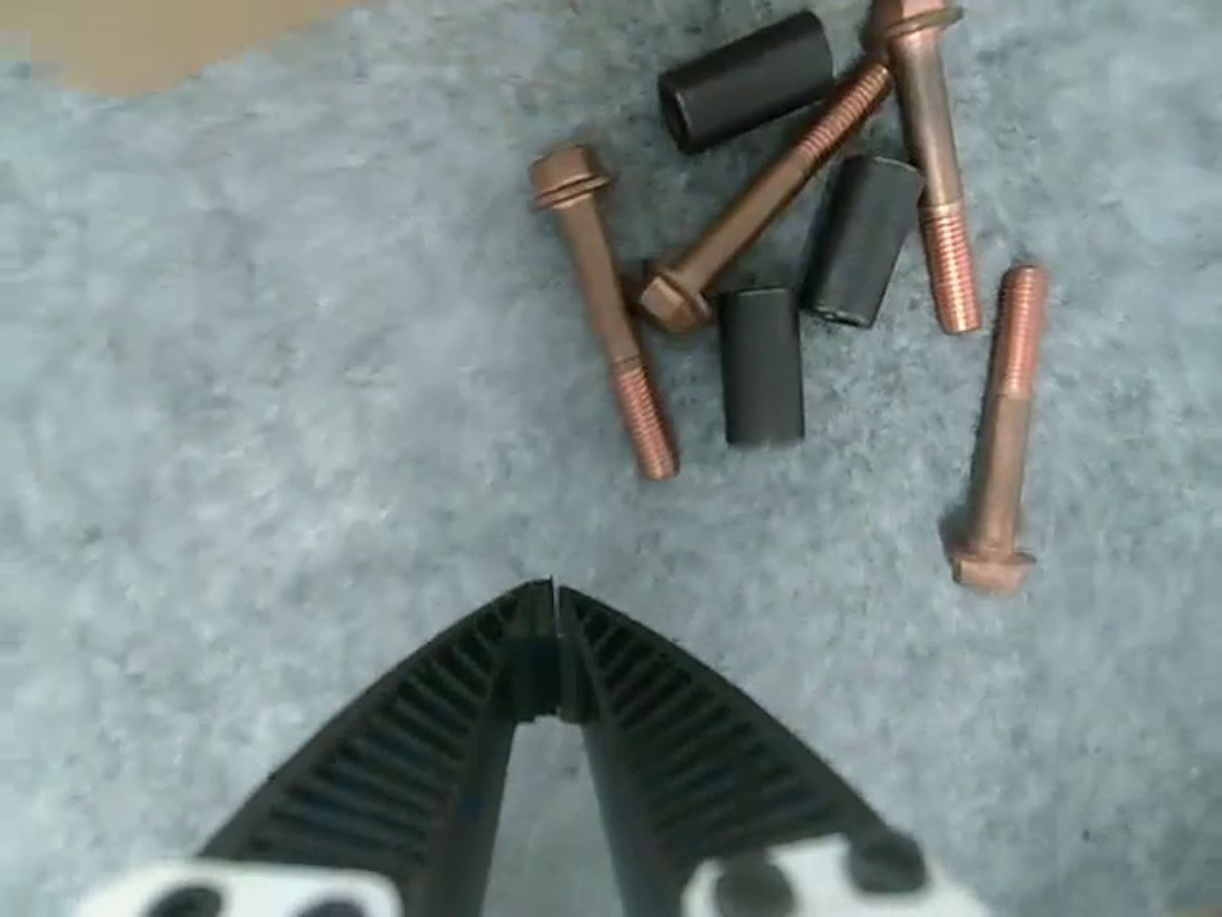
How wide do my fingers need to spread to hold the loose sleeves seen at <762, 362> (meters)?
0.017 meters
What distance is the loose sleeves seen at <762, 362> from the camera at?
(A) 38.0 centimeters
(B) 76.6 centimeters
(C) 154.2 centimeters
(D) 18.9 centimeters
D
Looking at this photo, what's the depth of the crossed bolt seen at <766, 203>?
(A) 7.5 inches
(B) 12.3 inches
A
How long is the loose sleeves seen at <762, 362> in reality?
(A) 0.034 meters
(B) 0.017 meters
A
